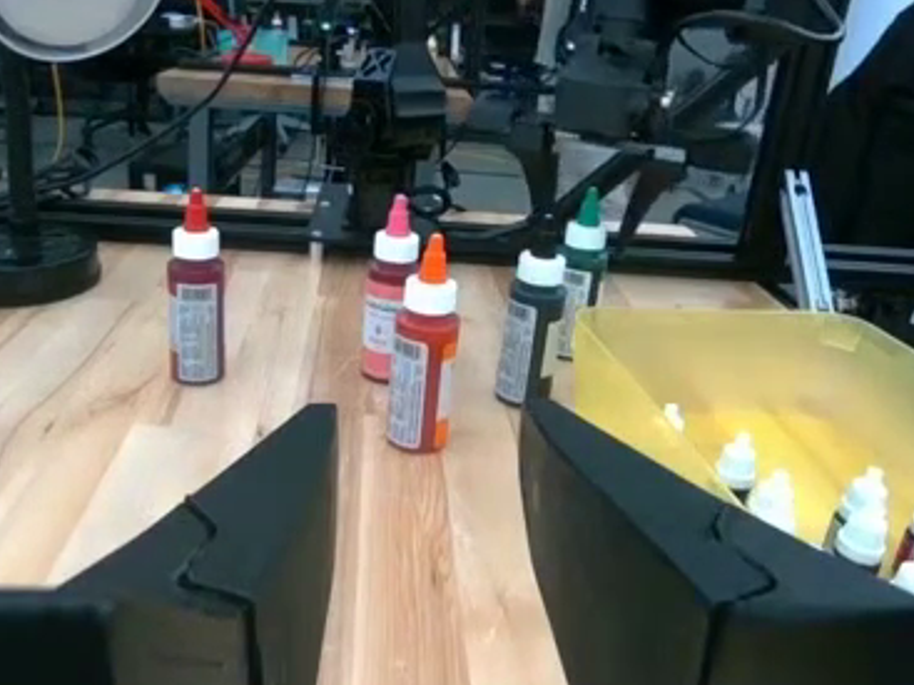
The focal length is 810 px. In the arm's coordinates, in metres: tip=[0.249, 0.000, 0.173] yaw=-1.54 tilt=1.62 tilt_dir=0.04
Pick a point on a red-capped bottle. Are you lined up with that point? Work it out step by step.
Red-capped bottle: at (193, 267)
Spot straight below the gripper: below the image
Error right in the image ≈ -0.110 m
Error up in the image ≈ 0.365 m
Image right, in the arm's axes = (cos(yaw), sin(yaw)) = (cos(-1.54), sin(-1.54)) = (0.031, -1.000)
Image up, in the arm's axes = (-sin(yaw), cos(yaw)) = (1.000, 0.031)
Move = error right × image right + error up × image up = -0.110 × (0.031, -1.000) + 0.365 × (1.000, 0.031) = (0.362, 0.121) m
Target = tip + move = (0.249, 0.000) + (0.362, 0.121) = (0.611, 0.121) m
Distance to move = √(0.362² + 0.121²) = 0.382 m
Lined up (within 0.02 m)? 0.382 ≥ 0.02, so no
